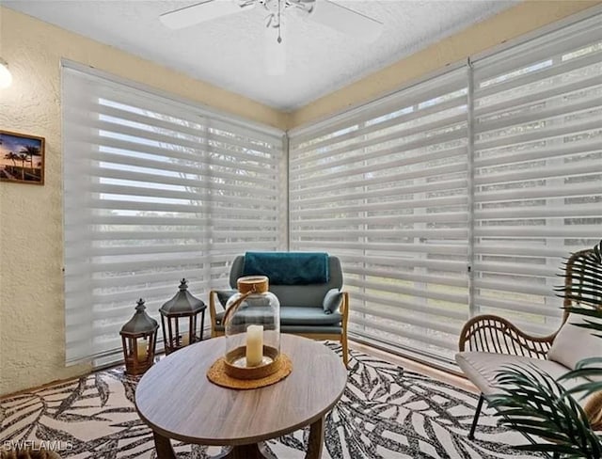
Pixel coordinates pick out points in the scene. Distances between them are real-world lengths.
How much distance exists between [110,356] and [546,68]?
12.2 ft

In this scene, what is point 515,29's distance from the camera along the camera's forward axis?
2066mm

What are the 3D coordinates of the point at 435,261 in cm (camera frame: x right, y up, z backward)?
(106, -26, -248)

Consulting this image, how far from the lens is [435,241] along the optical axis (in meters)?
2.50

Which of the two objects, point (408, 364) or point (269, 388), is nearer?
point (269, 388)

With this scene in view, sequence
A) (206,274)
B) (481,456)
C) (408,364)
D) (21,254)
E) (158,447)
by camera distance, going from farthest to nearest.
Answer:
(206,274), (408,364), (21,254), (481,456), (158,447)

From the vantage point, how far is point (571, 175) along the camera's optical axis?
72.9 inches

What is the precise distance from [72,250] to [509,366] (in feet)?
9.32

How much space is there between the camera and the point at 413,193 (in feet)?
8.57

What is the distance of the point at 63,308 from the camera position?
89.1 inches

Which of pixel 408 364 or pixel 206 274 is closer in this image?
pixel 408 364

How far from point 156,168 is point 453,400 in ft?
9.44

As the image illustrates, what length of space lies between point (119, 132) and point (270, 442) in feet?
8.17

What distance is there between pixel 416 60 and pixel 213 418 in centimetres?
285

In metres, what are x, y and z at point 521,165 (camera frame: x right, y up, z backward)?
(1.45, 0.42, -2.06)

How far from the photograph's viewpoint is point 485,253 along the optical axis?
86.4 inches

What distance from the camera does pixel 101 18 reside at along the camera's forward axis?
2.16 m

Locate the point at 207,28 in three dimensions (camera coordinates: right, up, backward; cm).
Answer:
(-67, 144, -224)

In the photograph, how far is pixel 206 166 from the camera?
311 cm

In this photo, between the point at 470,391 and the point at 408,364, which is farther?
the point at 408,364

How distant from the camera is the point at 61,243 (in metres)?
2.26

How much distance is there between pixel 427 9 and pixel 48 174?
2.84m

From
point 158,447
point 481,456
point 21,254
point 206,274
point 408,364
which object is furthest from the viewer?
point 206,274
